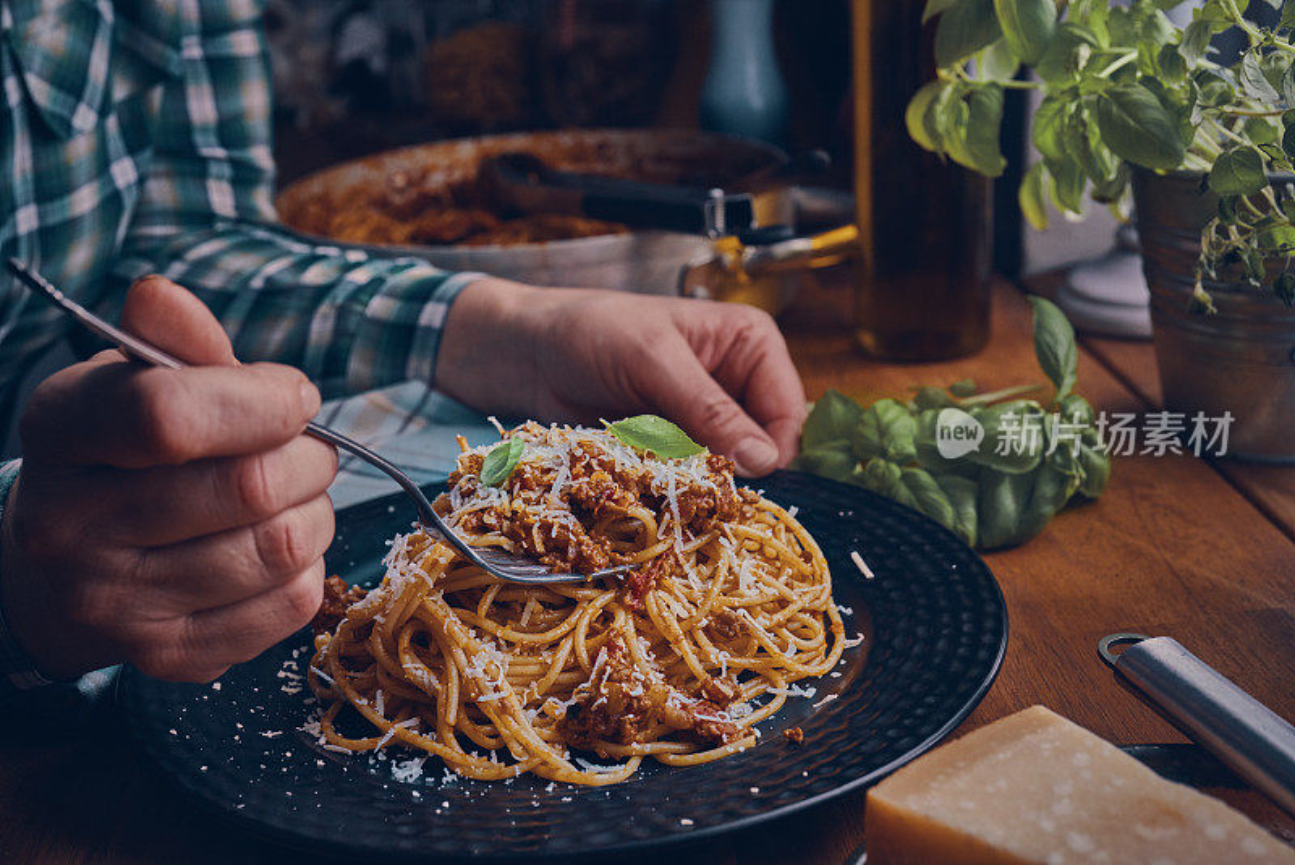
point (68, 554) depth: 52 cm.
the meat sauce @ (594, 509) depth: 61 cm.
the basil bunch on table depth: 68 cm.
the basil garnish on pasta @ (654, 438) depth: 61 cm.
